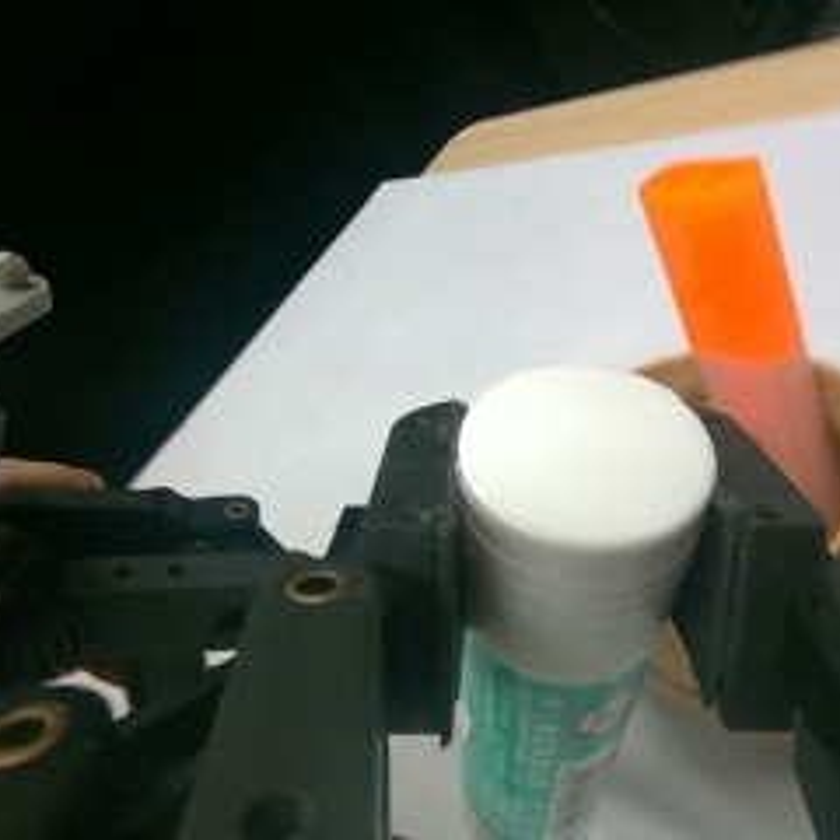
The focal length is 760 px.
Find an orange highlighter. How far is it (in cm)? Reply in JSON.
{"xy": [708, 208], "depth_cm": 13.9}
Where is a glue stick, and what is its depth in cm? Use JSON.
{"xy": [586, 446], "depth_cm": 8.2}
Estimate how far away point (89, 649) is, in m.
0.14
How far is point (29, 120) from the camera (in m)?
0.97
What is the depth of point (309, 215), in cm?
126.8
